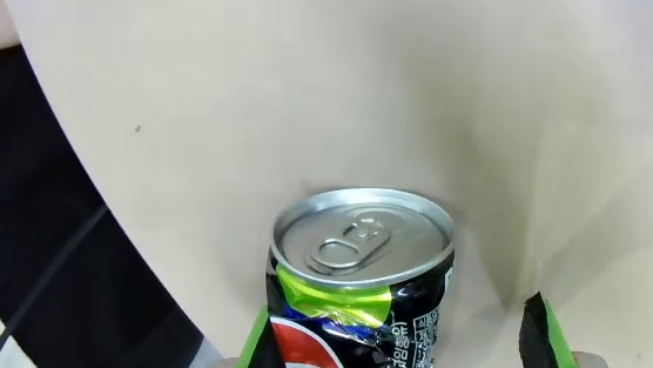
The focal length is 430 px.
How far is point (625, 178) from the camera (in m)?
0.118
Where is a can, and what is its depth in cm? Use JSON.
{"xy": [361, 258], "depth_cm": 11.4}
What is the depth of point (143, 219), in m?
0.167
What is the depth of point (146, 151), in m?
0.150
